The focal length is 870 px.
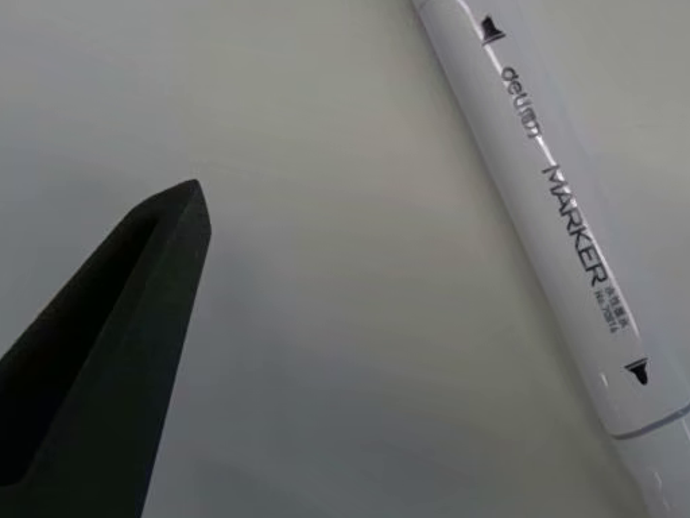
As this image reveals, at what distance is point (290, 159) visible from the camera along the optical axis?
160mm

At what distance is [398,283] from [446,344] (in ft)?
0.046

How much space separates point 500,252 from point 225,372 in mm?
54

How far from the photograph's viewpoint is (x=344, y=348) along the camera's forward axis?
0.159 m

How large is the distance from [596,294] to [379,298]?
4.0 cm

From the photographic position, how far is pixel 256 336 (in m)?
0.160

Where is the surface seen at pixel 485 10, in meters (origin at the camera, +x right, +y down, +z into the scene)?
(0.023, -0.041, 0.141)

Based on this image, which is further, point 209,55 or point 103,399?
point 209,55

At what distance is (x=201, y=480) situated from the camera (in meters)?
0.161

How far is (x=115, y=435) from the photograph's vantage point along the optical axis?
0.091 m

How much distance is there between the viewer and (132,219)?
0.371 ft

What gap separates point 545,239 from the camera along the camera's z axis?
5.59 inches

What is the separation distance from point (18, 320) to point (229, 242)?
3.9cm

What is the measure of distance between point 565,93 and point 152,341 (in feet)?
0.295

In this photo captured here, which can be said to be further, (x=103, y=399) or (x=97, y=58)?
(x=97, y=58)

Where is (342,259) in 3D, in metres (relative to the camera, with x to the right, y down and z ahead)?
(0.000, 0.000, 0.159)

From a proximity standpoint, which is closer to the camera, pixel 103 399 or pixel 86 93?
pixel 103 399

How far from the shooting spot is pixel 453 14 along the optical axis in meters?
0.143

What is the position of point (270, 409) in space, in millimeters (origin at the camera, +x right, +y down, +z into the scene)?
(-13, 27, 160)

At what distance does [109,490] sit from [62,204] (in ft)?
0.276

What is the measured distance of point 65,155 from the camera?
0.534 feet
